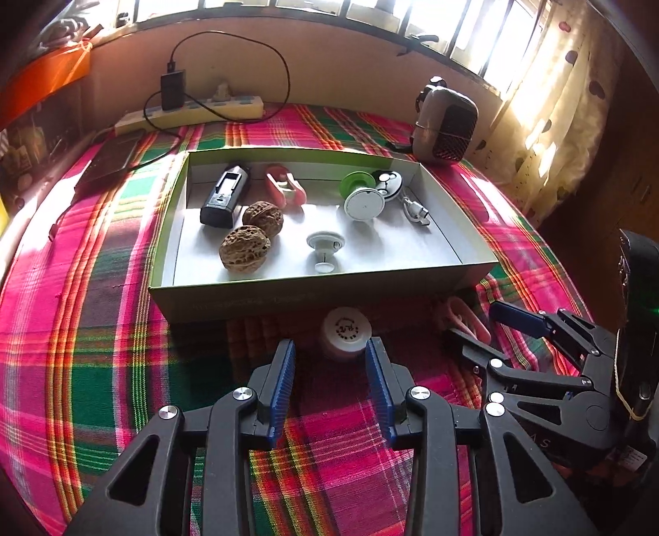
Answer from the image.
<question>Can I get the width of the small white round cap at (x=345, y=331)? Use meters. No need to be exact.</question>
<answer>0.03 m</answer>
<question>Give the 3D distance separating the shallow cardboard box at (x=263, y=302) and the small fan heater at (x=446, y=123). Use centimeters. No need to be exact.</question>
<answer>36 cm</answer>
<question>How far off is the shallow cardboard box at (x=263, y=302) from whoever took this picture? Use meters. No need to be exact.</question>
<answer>0.13 m</answer>
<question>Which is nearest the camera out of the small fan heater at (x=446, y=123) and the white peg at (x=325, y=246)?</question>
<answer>the white peg</answer>
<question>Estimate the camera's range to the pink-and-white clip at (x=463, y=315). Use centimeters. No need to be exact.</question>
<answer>16 cm</answer>
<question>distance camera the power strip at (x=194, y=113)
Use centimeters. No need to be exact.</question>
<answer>29 cm</answer>
